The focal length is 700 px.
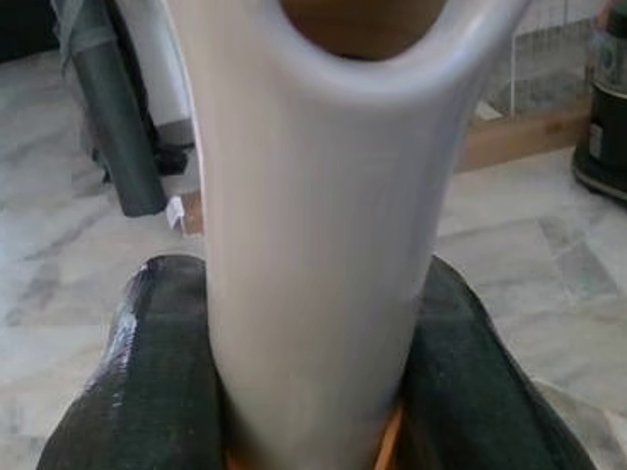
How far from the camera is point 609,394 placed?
43.74 inches

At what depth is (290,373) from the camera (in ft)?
0.211

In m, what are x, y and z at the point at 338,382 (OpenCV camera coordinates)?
(0.002, 0.014, 0.065)

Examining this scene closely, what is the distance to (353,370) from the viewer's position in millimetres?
64

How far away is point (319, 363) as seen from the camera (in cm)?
6.3

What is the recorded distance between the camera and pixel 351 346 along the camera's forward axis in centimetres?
6.3

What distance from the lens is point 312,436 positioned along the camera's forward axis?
0.225ft

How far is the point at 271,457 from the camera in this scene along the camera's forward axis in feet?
0.230

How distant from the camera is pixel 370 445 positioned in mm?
71

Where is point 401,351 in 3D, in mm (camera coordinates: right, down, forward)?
(8, 11, 67)

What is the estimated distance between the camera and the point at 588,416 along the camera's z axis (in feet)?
3.546
